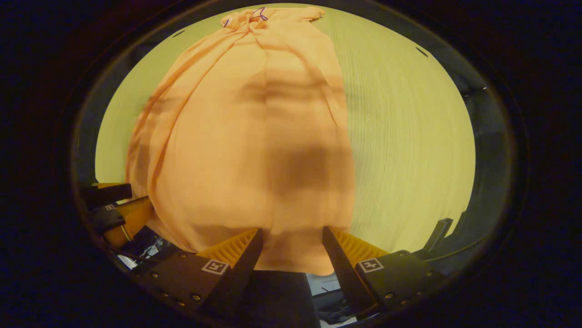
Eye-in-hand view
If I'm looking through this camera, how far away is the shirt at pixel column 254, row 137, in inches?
4.9 inches
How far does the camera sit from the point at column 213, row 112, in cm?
12.1 centimetres
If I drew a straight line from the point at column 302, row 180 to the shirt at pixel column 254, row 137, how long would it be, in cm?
6.0 centimetres
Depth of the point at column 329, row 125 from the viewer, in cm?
12.4 centimetres
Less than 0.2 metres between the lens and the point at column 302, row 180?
yes
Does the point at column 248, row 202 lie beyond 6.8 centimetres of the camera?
yes
